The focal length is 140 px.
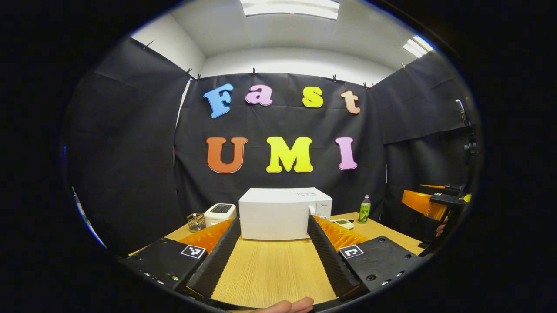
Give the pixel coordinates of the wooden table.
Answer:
[270,269]

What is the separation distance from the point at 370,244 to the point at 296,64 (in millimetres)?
1701

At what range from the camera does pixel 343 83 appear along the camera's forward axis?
1071mm

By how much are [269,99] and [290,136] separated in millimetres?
380

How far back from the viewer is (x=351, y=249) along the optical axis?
0.062m

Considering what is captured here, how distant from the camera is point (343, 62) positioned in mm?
1191

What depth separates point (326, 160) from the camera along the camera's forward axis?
985 mm

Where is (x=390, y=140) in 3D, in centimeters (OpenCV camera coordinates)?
(96.0, -17.7, 89.4)

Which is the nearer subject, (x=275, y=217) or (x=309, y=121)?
(x=275, y=217)

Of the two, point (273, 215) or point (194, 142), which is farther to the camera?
point (194, 142)

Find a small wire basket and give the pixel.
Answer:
(196, 221)

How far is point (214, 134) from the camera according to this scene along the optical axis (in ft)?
3.079

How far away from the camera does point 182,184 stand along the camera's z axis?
2.771ft

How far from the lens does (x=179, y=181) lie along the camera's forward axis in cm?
83.5

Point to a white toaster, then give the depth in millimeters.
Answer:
(219, 213), 533 millimeters

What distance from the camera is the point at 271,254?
0.419m

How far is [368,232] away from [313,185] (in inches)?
21.47

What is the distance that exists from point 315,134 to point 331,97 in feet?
1.469

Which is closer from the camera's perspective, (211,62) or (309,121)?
(309,121)

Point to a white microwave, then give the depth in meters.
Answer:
(278,213), 0.519 meters

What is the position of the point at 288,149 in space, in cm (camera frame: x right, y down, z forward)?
(7.9, -7.4, 99.0)
